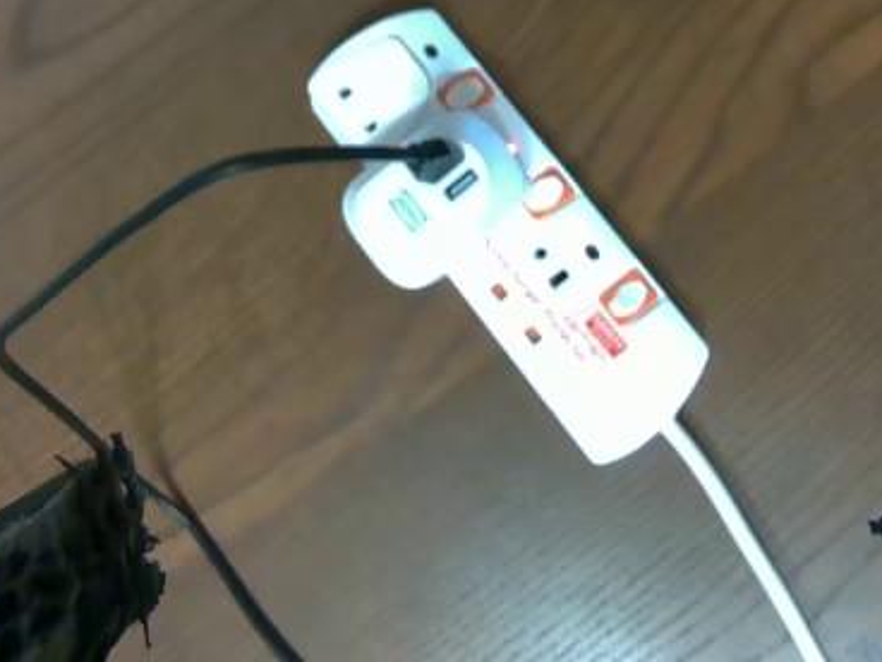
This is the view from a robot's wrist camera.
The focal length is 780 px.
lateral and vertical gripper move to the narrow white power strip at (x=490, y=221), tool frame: 0.1 in left and 2.0 in down.
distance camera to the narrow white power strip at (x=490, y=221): 11.7 in.
